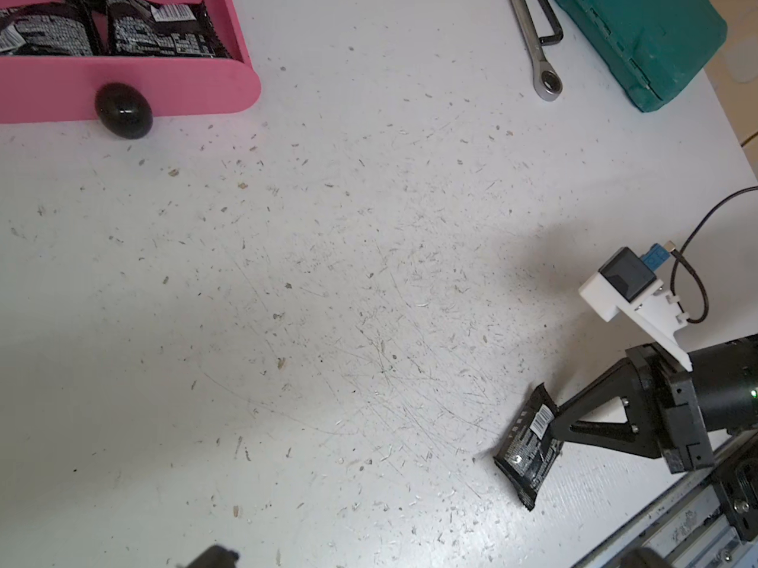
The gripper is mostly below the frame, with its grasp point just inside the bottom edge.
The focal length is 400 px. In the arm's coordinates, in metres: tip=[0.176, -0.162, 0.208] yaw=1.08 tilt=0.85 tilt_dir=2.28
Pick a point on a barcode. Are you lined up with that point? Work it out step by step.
Barcode: pixel (8, 41)
Spot straight below the gripper: (321, 506)
Offset right in the picture ≈ -0.208 m
Offset up in the picture ≈ 0.251 m
Picture right, in the arm's axes = (cos(yaw), sin(yaw)) = (cos(1.08), sin(1.08)) = (0.471, 0.882)
Picture up, in the arm's axes = (-sin(yaw), cos(yaw)) = (-0.882, 0.471)
Move = offset right × picture right + offset up × picture up = -0.208 × (0.471, 0.882) + 0.251 × (-0.882, 0.471) = (-0.319, -0.065) m
Target = tip + move = (0.176, -0.162) + (-0.319, -0.065) = (-0.143, -0.227) m
Length of the move = √((-0.319)² + (-0.065)²) = 0.326 m
Lined up (within 0.02 m)? 0.326 ≥ 0.02, so no
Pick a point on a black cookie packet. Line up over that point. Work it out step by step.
Black cookie packet: pixel (44, 28)
Spot straight below the gripper: (321, 506)
Offset right in the picture ≈ -0.192 m
Offset up in the picture ≈ 0.262 m
Picture right, in the arm's axes = (cos(yaw), sin(yaw)) = (cos(1.08), sin(1.08)) = (0.471, 0.882)
Picture up, in the arm's axes = (-sin(yaw), cos(yaw)) = (-0.882, 0.471)
Move = offset right × picture right + offset up × picture up = -0.192 × (0.471, 0.882) + 0.262 × (-0.882, 0.471) = (-0.322, -0.046) m
Target = tip + move = (0.176, -0.162) + (-0.322, -0.046) = (-0.146, -0.208) m
Length of the move = √((-0.322)² + (-0.046)²) = 0.325 m
Lined up already (within 0.02 m)? 0.325 ≥ 0.02, so no
